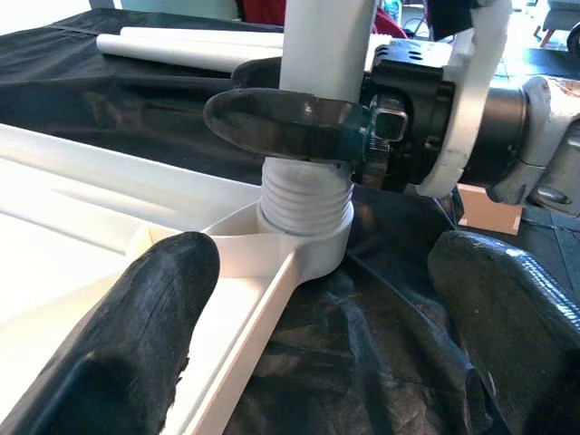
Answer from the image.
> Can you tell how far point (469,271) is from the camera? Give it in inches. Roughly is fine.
3 inches
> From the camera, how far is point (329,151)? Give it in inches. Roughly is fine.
6 inches
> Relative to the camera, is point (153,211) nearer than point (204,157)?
yes
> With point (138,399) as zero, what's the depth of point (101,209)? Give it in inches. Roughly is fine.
7 inches
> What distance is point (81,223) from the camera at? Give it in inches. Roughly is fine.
9 inches
